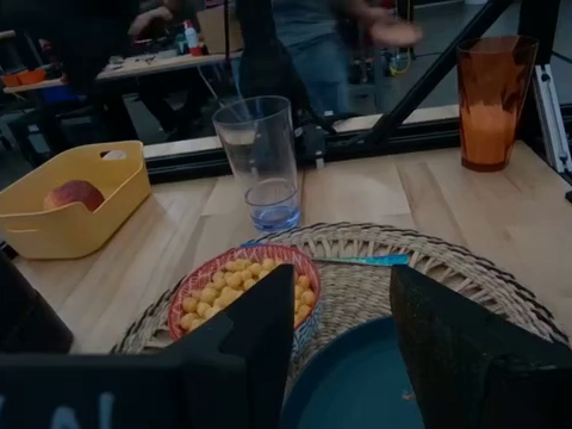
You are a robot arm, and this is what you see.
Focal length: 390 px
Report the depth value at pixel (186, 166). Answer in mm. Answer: It's roughly 650 millimeters from the lens.
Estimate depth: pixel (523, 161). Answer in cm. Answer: Somewhere near 50.3 centimeters.
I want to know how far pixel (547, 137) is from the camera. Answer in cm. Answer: Somewhere near 48.8 centimeters.
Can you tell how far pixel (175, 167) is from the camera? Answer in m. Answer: Estimated at 0.651 meters.
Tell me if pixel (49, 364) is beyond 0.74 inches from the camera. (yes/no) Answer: Yes.
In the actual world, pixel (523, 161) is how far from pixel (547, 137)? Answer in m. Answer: 0.041 meters
